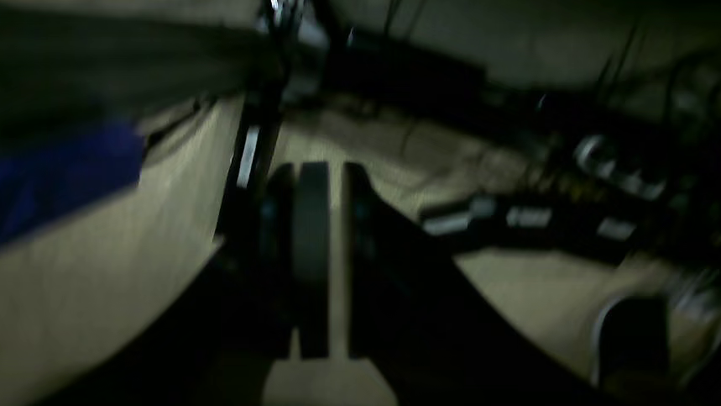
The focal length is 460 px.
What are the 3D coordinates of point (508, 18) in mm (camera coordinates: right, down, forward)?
(236, -294, 752)

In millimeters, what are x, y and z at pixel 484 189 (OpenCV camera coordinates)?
(220, -23, 822)

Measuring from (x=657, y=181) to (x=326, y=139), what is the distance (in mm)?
538

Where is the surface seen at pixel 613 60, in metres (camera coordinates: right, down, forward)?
(0.404, -0.226, 0.750)

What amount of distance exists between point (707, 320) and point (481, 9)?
680mm

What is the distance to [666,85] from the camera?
0.747 metres

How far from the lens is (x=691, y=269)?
30.64 inches

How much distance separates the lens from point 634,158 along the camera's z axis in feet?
2.284

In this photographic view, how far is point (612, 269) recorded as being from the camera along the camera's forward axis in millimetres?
817

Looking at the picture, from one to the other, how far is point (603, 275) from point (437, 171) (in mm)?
350

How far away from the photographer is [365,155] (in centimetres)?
83.9

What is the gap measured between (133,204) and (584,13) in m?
0.870

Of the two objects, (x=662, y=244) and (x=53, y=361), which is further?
(x=53, y=361)

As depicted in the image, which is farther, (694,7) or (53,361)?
(53,361)

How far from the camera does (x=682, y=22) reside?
0.717m

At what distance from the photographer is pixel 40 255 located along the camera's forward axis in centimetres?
96.7

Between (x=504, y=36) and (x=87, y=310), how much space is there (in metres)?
1.010

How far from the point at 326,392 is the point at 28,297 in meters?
0.702

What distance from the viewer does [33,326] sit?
3.401 feet

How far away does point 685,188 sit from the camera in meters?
0.706

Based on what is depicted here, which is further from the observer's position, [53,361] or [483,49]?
[53,361]
